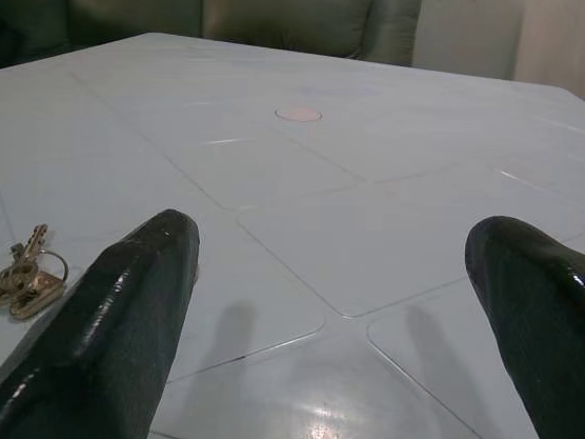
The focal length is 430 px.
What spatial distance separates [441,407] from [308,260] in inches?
3.83

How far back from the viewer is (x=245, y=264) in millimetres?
221

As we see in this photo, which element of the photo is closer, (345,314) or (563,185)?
(345,314)

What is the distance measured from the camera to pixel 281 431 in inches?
5.69

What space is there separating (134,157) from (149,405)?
283mm

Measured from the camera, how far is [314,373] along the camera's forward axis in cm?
16.6

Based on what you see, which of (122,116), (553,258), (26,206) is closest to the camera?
(553,258)

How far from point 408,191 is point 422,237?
6.5cm

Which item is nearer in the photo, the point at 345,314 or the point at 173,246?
the point at 173,246

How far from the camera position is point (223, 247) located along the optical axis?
233 mm

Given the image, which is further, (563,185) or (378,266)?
(563,185)

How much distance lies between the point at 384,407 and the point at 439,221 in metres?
0.151

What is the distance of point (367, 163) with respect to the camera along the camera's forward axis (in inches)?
13.93

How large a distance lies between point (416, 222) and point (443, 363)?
115mm

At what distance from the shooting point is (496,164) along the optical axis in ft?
1.224

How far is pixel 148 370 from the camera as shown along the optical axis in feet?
0.238

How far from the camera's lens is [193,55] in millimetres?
702

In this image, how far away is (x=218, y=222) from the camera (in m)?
0.256

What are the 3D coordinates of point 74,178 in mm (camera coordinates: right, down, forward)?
(-147, -28, 291)

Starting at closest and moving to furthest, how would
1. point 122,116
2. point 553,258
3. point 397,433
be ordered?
point 553,258 → point 397,433 → point 122,116

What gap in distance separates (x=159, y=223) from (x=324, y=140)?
318 millimetres

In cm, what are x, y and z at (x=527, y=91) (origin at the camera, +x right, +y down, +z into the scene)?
(37.2, -20.3, 67.1)

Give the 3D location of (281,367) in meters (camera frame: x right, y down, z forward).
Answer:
(-0.004, 0.057, 0.167)
